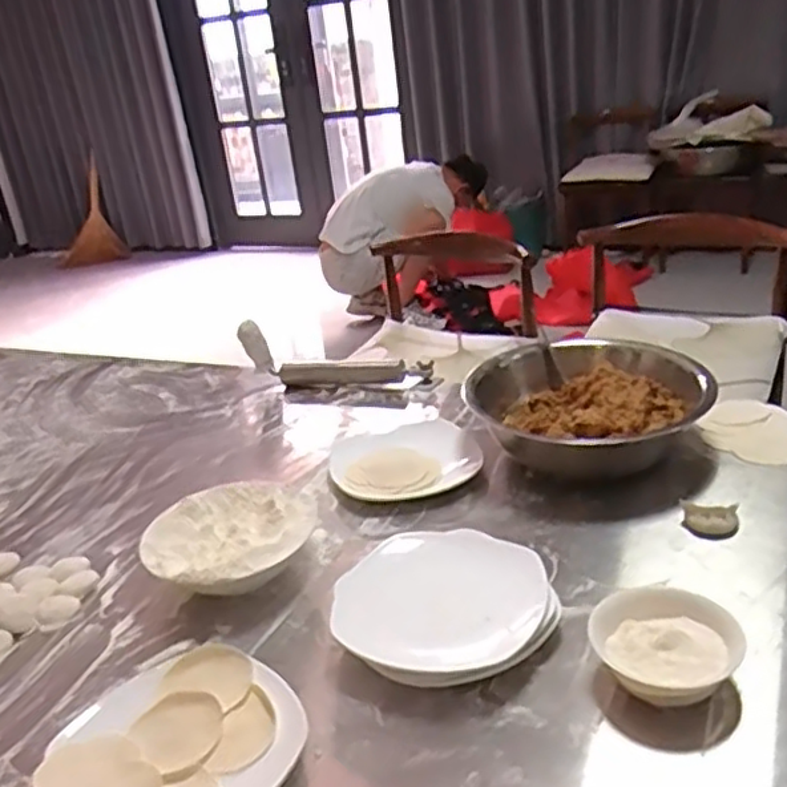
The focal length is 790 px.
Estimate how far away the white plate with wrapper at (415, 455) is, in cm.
96.7
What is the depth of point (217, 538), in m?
0.780
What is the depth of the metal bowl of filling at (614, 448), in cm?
96.0
